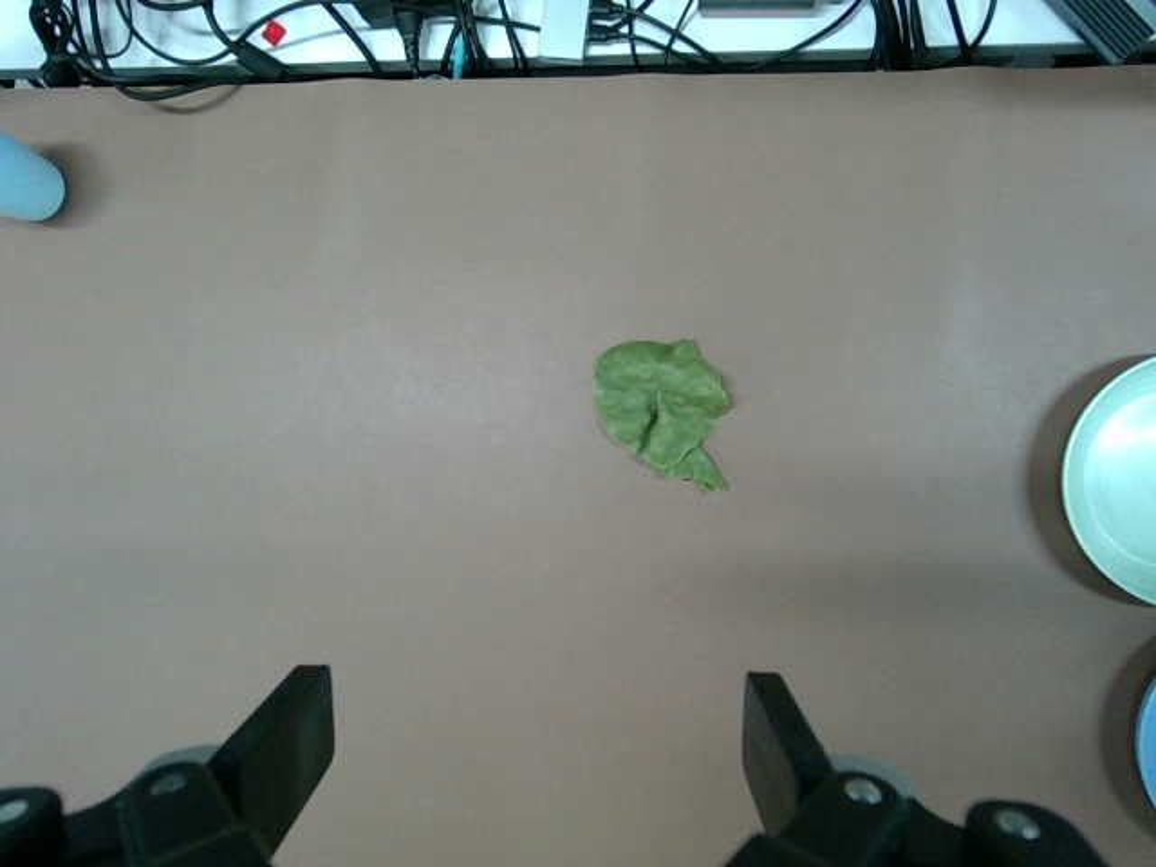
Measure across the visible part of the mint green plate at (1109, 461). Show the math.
Real size: about 14.8 cm
Edges: (1109, 383), (1109, 578)
Size in pixels = 578 - 383 = 195 px
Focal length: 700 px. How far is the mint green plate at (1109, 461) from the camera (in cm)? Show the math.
Depth = focal length * real size / size in pixels = 700 * 14.8 / 195 = 53.1 cm
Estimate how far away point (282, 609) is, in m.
0.612
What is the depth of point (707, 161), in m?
0.577
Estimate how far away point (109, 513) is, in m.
0.628
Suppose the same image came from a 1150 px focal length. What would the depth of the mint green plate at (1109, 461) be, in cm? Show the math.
Depth = focal length * real size / size in pixels = 1150 * 14.8 / 195 = 87.3 cm
